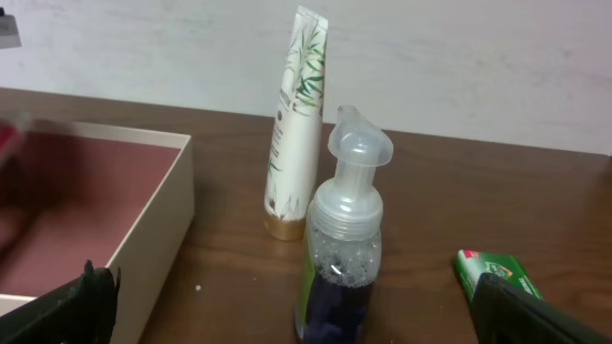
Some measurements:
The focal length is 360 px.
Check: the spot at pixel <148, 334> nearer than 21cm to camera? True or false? false
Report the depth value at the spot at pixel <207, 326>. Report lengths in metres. 0.271
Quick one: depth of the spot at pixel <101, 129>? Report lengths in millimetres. 326
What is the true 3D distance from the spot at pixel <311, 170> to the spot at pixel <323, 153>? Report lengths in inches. 8.0
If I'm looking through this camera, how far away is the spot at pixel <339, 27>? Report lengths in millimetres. 550
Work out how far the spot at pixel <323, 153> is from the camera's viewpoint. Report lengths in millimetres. 531
